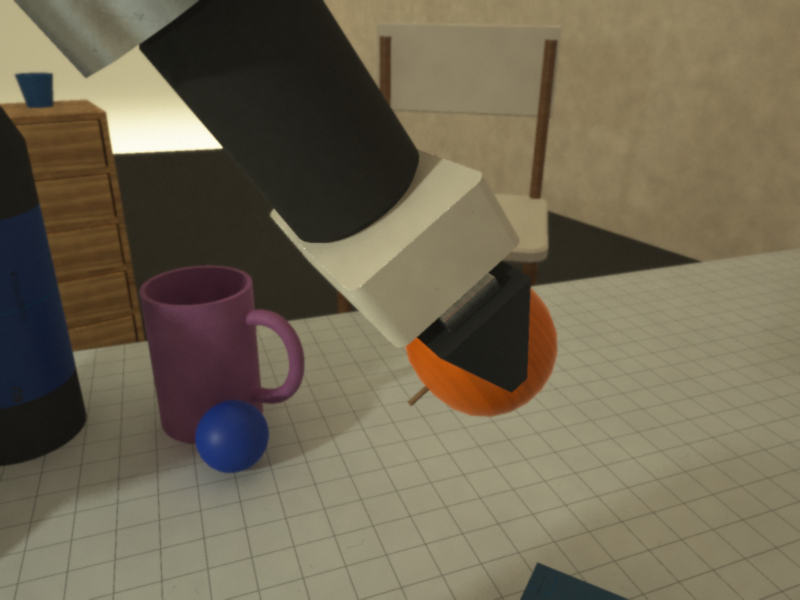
* **depth at pixel (278,78):** 167 millimetres
* **closer to camera (pixel (387,131) vs pixel (242,389)):** pixel (387,131)
* **measured depth of the mug near (209,345):** 380 millimetres
* **camera depth of the ball near (232,436):** 359 millimetres
* **nearer to lens (pixel (199,67) / pixel (1,376)):** pixel (199,67)
